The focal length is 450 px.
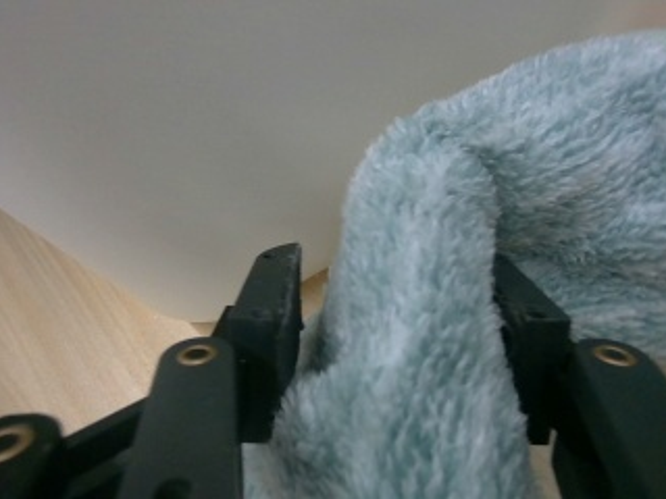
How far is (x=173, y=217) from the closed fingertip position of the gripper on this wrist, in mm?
52

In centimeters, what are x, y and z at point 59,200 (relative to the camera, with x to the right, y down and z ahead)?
(-7.0, -1.2, 11.5)

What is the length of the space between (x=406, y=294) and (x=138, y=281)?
91 millimetres

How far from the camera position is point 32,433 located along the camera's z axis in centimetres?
5.6

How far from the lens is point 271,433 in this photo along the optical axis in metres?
0.070

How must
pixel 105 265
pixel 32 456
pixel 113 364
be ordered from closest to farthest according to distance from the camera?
1. pixel 32 456
2. pixel 105 265
3. pixel 113 364

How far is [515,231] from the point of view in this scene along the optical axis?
8.5cm

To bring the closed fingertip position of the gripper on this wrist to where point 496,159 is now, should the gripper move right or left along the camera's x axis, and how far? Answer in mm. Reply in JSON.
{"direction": "right", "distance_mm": 19}

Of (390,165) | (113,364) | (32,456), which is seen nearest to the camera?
(32,456)

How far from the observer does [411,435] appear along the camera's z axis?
0.060 metres

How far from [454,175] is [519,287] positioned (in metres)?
0.022

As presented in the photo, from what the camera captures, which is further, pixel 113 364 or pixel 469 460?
pixel 113 364

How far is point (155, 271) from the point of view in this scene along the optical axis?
4.93 inches

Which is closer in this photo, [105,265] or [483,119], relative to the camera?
[483,119]

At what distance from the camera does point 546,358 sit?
69 mm

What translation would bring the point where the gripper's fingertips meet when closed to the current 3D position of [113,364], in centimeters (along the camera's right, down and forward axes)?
(-8.8, 3.5, 5.0)

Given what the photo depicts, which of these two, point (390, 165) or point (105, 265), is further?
point (105, 265)

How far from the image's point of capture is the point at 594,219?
81 mm

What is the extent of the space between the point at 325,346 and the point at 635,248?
0.191 feet

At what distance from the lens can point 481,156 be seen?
0.080m

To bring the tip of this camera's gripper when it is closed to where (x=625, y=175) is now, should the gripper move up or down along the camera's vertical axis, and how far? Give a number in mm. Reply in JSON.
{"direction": "up", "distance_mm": 19}

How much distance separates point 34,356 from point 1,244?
7.1cm

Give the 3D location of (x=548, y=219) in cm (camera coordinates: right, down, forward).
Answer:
(4.0, -0.6, 8.2)

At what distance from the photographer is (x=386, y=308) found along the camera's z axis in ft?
0.230

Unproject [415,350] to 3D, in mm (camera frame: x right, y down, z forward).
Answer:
(12, 15, 65)

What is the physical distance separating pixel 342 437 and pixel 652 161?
0.071 meters
